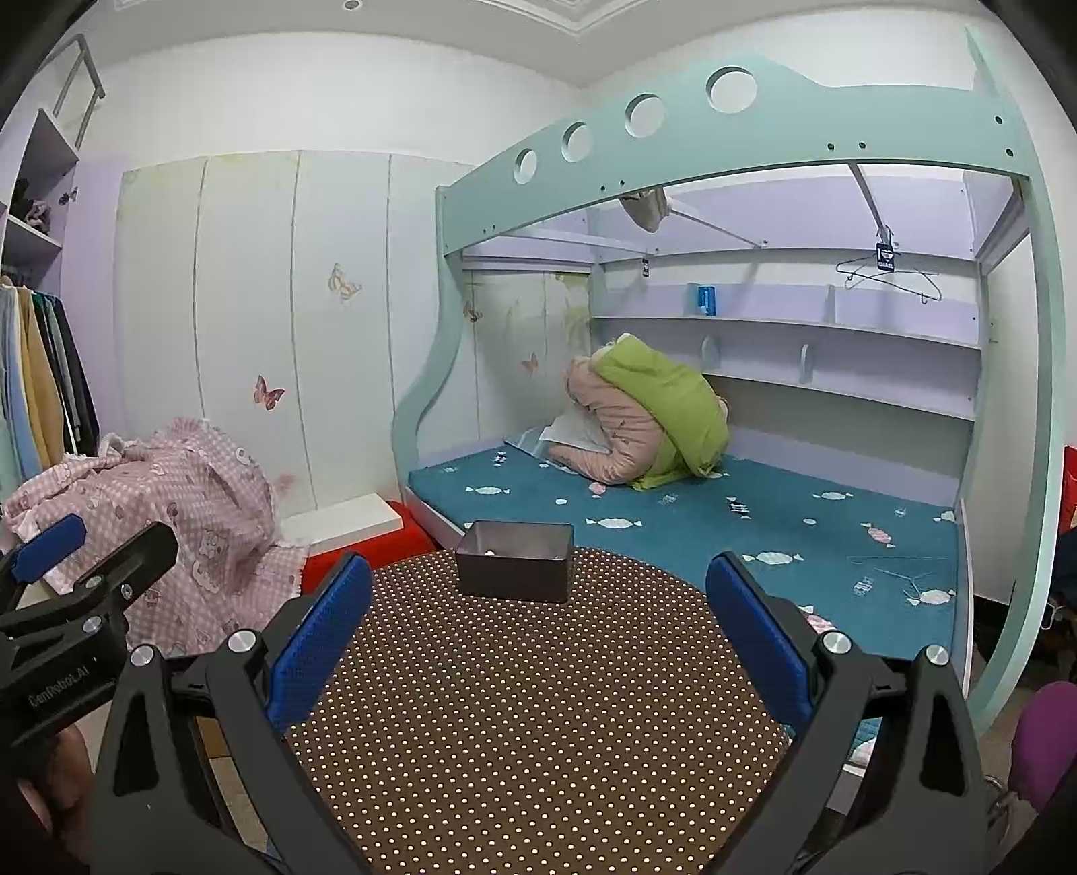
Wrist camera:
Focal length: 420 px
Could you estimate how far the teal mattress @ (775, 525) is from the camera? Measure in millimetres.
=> 1143mm
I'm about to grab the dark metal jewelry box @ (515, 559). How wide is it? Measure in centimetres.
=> 14.8cm
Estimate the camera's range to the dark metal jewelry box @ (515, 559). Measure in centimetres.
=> 49.5cm
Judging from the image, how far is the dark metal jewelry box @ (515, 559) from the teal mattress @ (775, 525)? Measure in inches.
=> 40.2in
